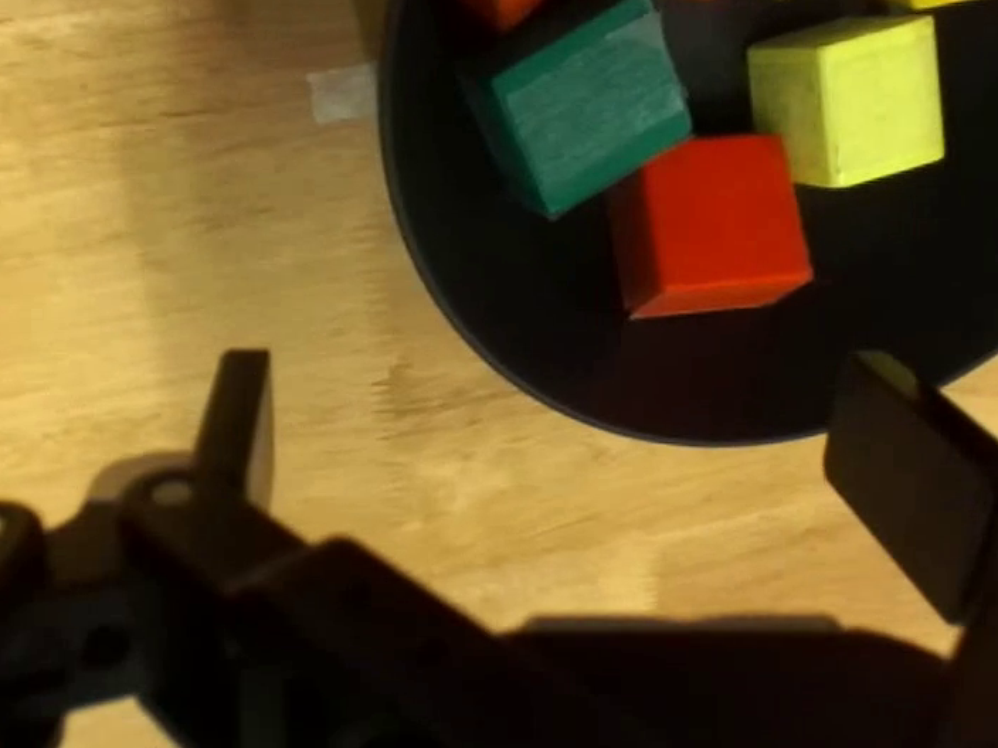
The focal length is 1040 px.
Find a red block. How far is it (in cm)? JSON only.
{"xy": [708, 235], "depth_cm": 24.1}
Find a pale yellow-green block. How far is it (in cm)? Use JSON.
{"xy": [841, 75], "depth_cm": 23.5}
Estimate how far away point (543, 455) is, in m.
0.32
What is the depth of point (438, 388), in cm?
30.0
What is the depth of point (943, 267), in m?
0.25
